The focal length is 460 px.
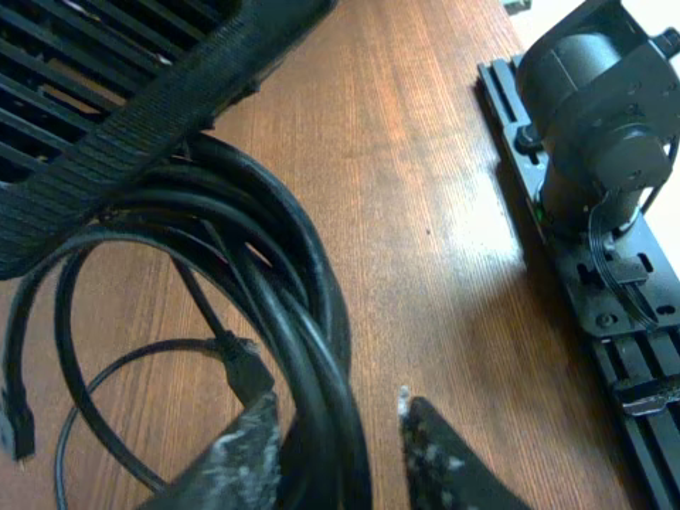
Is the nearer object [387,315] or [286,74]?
[387,315]

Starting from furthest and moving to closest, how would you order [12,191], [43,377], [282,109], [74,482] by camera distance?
[282,109] > [43,377] > [74,482] > [12,191]

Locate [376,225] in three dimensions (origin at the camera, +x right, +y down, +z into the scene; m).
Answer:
(0.032, -0.026, 0.406)

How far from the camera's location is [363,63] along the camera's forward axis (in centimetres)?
53.4

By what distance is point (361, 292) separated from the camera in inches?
14.68

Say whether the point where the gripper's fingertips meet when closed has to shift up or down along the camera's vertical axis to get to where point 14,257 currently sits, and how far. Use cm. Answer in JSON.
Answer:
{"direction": "up", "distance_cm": 3.4}

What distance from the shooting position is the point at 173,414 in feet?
1.16

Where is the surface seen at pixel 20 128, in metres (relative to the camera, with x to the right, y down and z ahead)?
(-0.051, -0.020, 0.074)

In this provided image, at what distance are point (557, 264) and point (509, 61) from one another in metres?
0.25

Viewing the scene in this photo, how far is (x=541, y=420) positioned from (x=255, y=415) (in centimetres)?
27.0

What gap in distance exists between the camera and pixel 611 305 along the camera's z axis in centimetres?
29.5

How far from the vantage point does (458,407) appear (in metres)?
0.31

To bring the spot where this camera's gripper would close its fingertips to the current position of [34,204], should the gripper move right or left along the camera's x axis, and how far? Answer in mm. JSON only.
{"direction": "left", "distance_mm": 52}

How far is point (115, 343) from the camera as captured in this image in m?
0.40

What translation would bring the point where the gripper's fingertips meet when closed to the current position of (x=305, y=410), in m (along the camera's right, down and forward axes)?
(-0.009, -0.003, -0.003)

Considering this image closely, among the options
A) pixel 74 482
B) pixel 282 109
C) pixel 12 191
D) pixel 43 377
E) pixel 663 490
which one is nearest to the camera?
pixel 12 191

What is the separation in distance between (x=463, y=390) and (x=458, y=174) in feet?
0.64

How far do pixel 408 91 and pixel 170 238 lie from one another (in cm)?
43.8

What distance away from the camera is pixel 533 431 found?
0.952ft

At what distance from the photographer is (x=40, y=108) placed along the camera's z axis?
7.5 cm

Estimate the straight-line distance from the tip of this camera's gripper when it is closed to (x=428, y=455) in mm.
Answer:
29

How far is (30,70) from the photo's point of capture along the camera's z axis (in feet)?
0.24

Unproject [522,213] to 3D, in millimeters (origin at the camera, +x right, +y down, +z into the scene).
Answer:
(152, -35, 379)

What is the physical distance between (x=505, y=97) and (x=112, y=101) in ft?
1.38

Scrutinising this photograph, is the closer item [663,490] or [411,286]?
[663,490]

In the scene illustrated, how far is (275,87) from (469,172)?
26.5 centimetres

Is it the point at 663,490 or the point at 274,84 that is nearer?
the point at 663,490
